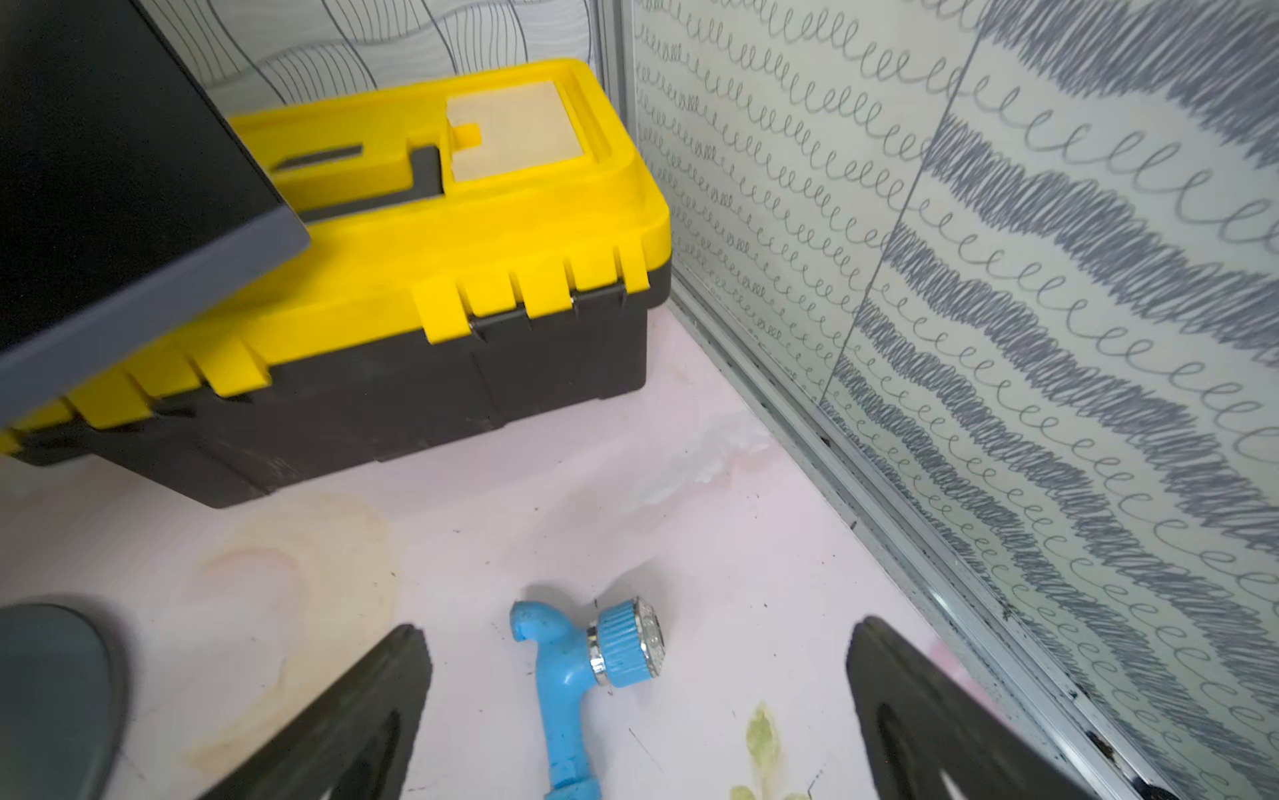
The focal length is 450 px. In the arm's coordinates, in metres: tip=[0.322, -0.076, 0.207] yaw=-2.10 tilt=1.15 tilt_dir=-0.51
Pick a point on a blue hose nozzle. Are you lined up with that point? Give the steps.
Blue hose nozzle: at (573, 664)
Where the gripper would land if lowered vertically: (654, 732)
Offset right in the image ≈ -0.042 m
Offset up in the image ≈ 0.026 m
Image right, in the arm's axes = (cos(yaw), sin(yaw)) = (cos(-2.10), sin(-2.10)) = (-0.505, -0.863)
Image up, in the arm's axes = (-sin(yaw), cos(yaw)) = (0.863, -0.505)
Move = offset right * image right + offset up * image up = -0.042 * (-0.505, -0.863) + 0.026 * (0.863, -0.505) = (0.044, 0.023) m
Target = tip + move = (0.322, -0.076) + (0.044, 0.023) = (0.366, -0.053) m
Length of the move = sqrt(0.044^2 + 0.023^2) = 0.050 m
Lined up (within 0.02 m)? 0.050 >= 0.02, so no
